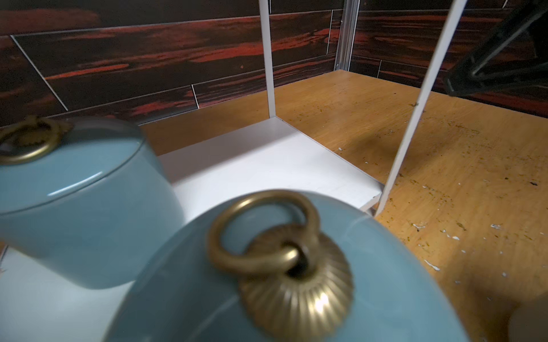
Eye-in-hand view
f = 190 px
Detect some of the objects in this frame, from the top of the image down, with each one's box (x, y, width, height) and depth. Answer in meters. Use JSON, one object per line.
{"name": "white shelf rack", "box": [0, 0, 466, 342], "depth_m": 0.209}
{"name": "blue ceramic jar", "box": [0, 118, 183, 171], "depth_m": 0.090}

